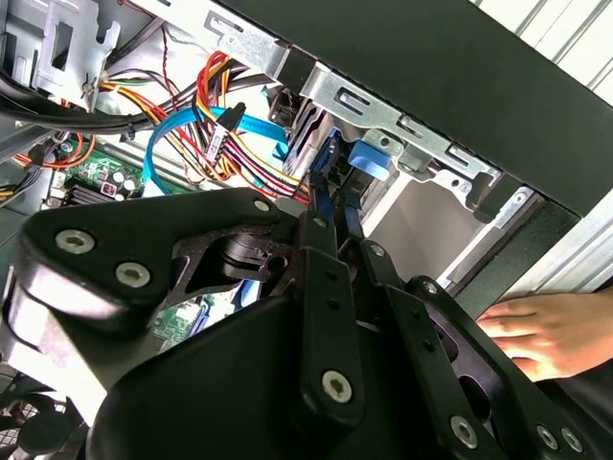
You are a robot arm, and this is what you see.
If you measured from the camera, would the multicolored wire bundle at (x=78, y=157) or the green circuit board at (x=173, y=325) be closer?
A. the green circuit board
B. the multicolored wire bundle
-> B. the multicolored wire bundle
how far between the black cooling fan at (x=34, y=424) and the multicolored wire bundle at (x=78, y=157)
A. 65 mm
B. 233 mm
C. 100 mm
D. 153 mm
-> B. 233 mm
